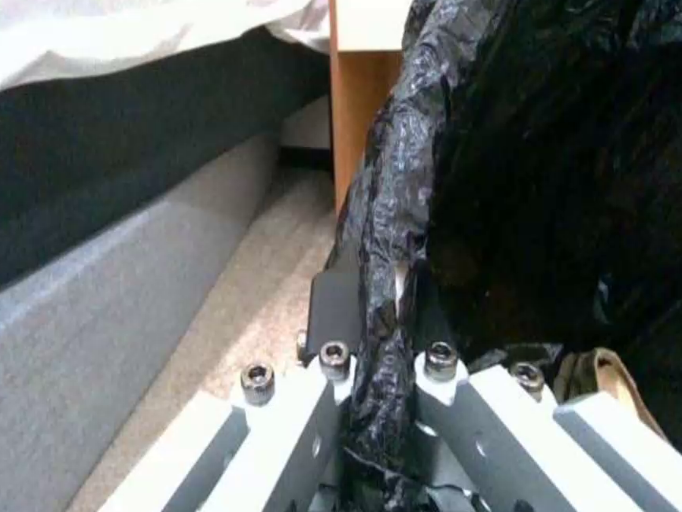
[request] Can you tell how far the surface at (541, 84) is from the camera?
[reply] 16.2 cm
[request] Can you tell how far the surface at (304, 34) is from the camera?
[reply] 65.3 cm
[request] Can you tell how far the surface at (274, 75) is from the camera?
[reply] 64.4 cm
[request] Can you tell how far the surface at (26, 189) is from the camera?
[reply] 31.7 cm
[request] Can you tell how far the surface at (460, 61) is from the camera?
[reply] 11.8 cm
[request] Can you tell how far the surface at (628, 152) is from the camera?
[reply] 18.1 cm
